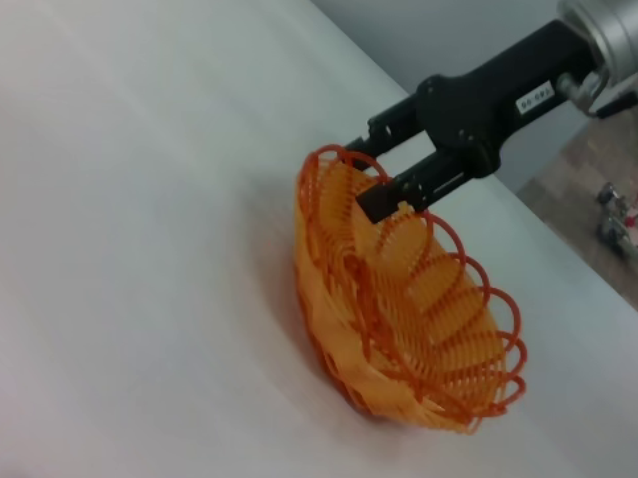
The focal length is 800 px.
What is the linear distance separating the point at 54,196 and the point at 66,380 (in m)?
0.096

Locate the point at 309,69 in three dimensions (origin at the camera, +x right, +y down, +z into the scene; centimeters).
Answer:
(-0.7, -13.8, 65.2)

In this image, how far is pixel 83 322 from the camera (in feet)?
0.985

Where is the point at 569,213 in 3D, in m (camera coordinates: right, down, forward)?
(0.998, -0.103, 3.179)

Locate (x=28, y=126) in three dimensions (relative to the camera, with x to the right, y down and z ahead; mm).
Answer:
(-128, -50, 363)

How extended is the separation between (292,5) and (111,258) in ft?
1.549

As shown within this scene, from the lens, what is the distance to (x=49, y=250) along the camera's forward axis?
0.316 meters

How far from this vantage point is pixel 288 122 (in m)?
0.548

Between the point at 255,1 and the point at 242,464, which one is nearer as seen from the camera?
the point at 242,464

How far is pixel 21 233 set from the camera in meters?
0.313

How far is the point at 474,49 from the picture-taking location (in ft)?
2.534

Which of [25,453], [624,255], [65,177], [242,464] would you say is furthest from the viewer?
[624,255]

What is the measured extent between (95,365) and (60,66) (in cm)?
19.1

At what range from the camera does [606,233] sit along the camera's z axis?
3.314 m

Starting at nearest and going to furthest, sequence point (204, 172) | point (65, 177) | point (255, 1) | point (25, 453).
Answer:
point (25, 453)
point (65, 177)
point (204, 172)
point (255, 1)

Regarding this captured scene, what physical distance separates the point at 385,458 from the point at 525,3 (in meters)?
0.526

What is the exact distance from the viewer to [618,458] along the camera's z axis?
50.2cm

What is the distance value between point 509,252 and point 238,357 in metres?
0.355

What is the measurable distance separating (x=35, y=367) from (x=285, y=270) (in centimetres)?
16.3

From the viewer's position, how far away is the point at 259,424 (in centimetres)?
32.0

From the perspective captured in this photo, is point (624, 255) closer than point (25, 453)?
No

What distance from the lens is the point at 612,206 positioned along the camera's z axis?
141.71 inches

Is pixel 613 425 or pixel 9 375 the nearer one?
pixel 9 375
